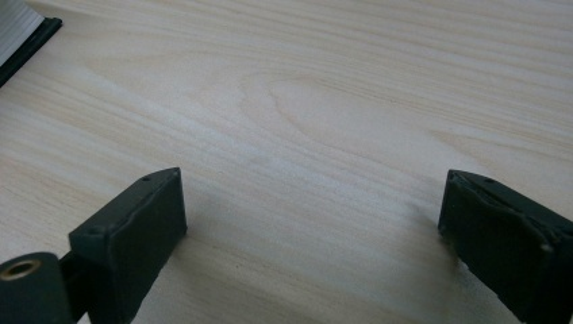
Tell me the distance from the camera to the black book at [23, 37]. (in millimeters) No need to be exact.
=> 137 mm
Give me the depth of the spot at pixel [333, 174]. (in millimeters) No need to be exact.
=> 110 mm
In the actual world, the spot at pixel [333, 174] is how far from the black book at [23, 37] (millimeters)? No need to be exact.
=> 156 mm
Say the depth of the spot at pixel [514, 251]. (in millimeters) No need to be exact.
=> 65 mm
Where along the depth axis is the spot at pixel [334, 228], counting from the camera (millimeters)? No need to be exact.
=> 100 mm
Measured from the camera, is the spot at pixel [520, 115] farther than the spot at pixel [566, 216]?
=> yes
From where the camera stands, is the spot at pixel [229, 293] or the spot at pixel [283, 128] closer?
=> the spot at pixel [229, 293]
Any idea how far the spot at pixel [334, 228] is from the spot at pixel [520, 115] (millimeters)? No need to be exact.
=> 97 mm
